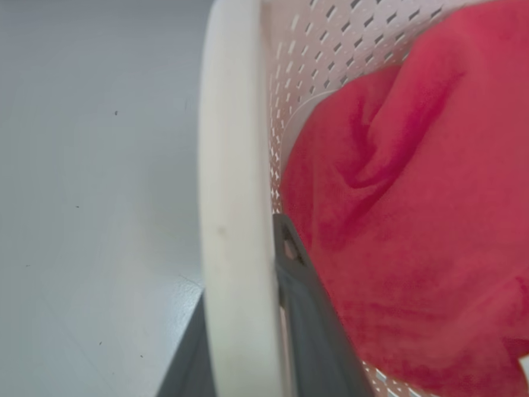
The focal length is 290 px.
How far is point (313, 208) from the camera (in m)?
0.147
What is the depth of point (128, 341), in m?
0.197
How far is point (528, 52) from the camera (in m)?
0.126
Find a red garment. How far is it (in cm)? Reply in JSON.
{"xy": [465, 189], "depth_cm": 11.8}
